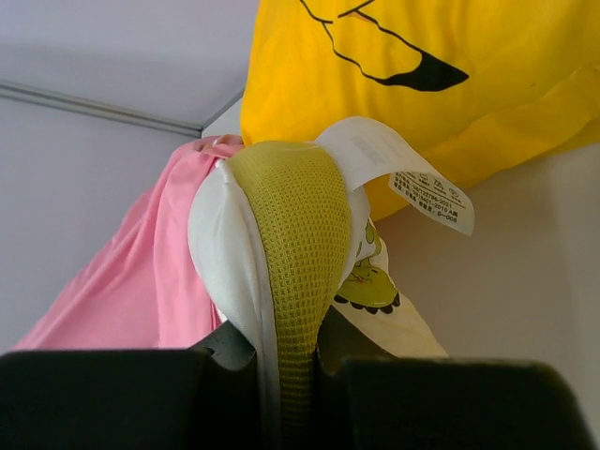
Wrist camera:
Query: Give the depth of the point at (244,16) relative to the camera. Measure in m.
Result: 0.608 m
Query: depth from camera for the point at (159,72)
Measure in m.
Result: 0.771 m
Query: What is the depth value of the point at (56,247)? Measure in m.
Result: 0.842 m
